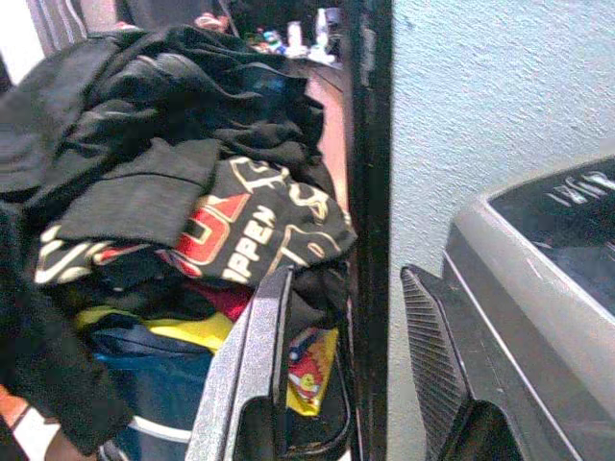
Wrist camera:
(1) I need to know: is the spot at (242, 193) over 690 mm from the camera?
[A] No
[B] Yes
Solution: [A]
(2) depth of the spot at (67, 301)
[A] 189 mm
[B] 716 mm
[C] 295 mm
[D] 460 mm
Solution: [C]
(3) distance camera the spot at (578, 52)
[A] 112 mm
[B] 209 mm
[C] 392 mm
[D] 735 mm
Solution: [C]
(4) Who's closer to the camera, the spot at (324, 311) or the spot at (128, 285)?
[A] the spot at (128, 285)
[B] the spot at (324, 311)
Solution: [A]
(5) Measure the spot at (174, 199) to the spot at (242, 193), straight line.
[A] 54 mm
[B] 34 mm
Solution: [A]
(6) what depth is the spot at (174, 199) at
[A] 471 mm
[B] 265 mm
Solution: [B]
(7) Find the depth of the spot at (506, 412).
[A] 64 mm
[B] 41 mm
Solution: [A]
